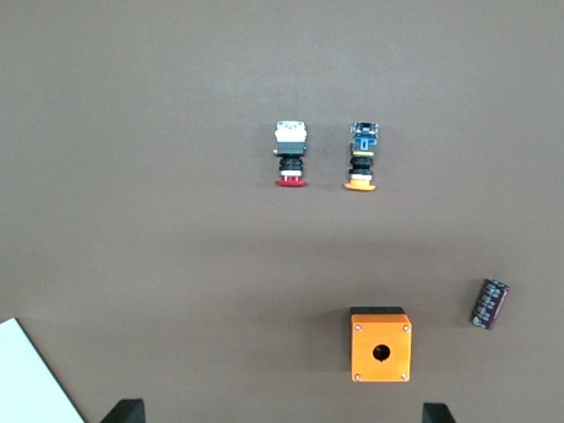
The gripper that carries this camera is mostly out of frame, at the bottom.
Along the tool axis, the red button at (291, 157) sits beyond the tool tip by 43.2 centimetres.
To bring the jaws onto the red button at (291, 157) vertically in the wrist view, the gripper should travel 11.4 centimetres up.
